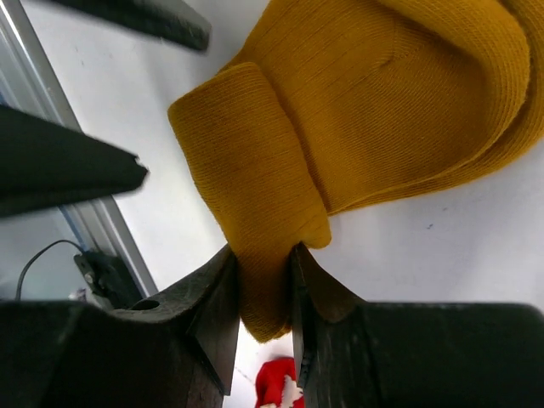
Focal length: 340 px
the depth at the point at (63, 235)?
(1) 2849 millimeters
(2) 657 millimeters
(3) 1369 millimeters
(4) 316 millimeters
4
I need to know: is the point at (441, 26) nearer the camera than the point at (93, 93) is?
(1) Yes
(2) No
1
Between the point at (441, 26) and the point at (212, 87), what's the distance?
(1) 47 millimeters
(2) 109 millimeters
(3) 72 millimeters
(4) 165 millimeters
3
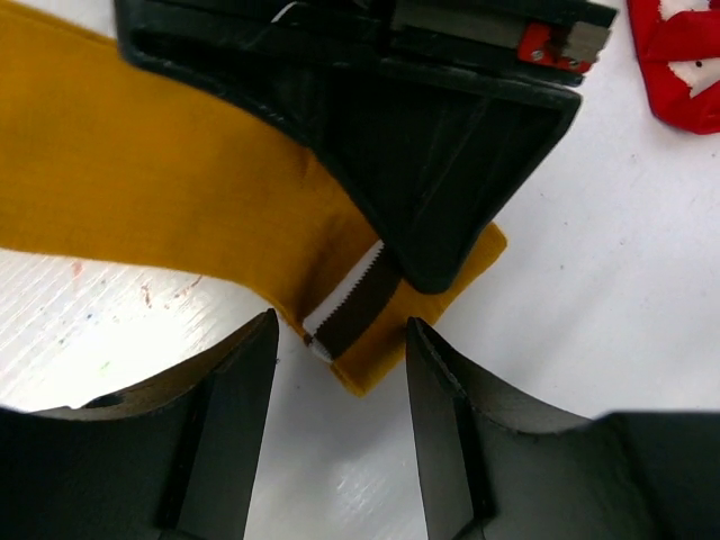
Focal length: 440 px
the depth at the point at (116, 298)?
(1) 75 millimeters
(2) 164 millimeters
2
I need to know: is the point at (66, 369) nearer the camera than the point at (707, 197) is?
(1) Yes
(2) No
1
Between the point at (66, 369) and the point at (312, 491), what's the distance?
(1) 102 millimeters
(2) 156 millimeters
1
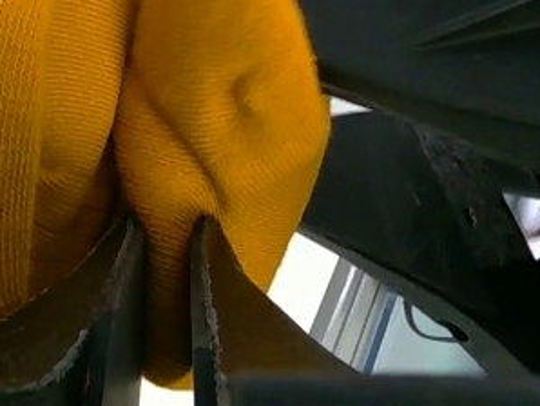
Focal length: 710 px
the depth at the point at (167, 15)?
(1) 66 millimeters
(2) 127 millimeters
2
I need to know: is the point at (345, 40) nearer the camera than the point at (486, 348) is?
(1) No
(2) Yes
2
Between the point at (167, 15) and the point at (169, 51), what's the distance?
7 millimeters.
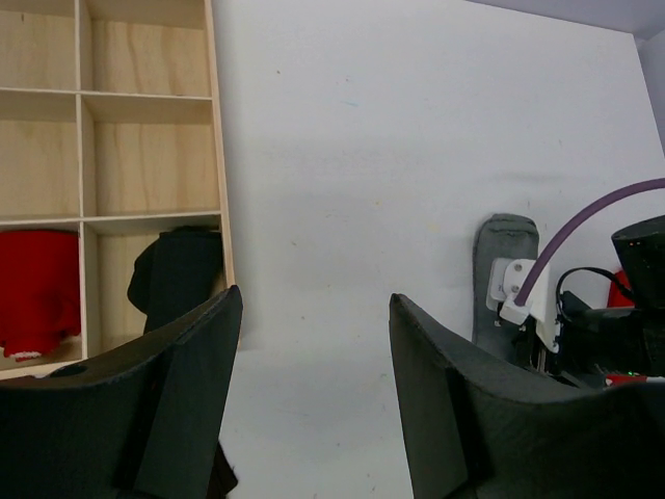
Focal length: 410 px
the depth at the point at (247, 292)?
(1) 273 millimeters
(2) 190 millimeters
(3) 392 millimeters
3
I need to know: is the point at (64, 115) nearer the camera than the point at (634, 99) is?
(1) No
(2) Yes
2
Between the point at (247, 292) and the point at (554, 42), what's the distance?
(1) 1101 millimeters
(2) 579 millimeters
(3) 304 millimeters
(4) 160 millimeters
2
